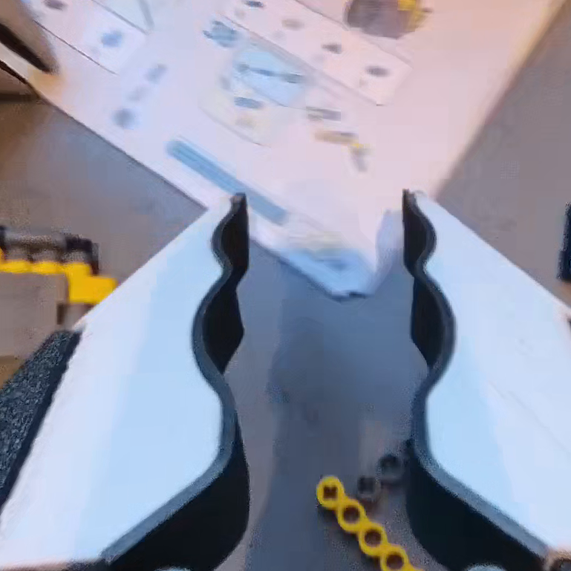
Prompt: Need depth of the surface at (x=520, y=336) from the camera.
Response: Approximately 9.0 centimetres

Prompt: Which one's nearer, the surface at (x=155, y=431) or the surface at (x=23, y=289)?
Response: The surface at (x=155, y=431)

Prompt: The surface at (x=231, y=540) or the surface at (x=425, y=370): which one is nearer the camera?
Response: The surface at (x=231, y=540)

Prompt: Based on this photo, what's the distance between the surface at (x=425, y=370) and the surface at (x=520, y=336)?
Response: Approximately 8.2 centimetres

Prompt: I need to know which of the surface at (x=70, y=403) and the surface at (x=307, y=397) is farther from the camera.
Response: The surface at (x=307, y=397)

